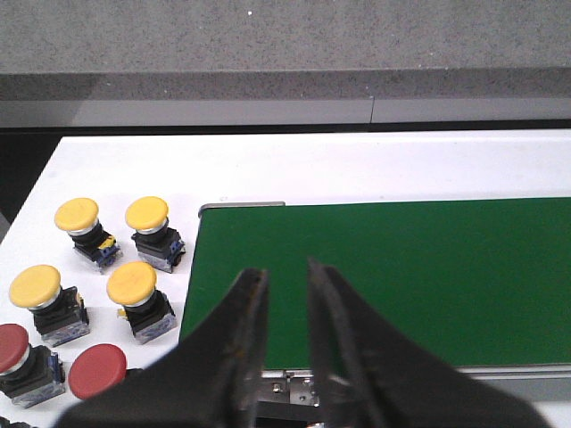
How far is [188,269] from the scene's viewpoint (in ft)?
1.446

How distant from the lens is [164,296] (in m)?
0.388

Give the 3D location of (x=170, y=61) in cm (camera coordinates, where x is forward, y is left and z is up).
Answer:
(53.4, 14.0, 16.2)

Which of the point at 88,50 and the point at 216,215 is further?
the point at 88,50

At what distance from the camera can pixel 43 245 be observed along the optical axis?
466 millimetres

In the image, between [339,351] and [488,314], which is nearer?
[339,351]

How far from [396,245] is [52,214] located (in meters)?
0.379

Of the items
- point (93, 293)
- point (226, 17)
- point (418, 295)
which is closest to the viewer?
point (418, 295)

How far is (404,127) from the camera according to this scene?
58.3 cm

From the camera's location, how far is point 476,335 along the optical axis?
1.023 feet

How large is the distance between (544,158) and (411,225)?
0.264 metres

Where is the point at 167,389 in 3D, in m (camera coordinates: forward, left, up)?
(0.061, 0.016, -0.027)

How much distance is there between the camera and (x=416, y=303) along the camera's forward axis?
0.330 meters

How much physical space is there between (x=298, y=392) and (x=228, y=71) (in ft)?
1.177

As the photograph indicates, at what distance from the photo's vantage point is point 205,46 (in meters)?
0.557

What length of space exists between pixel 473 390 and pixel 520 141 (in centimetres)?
56.9

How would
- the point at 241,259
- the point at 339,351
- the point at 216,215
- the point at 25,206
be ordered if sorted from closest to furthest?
the point at 339,351 < the point at 241,259 < the point at 216,215 < the point at 25,206

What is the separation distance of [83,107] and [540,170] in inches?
22.33

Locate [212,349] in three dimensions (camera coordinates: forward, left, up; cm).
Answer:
(7.2, 1.2, -2.6)

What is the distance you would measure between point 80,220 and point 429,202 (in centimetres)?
31.3

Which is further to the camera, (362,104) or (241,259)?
(362,104)

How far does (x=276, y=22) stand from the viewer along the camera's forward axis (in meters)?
0.595

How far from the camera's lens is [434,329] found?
0.316 meters
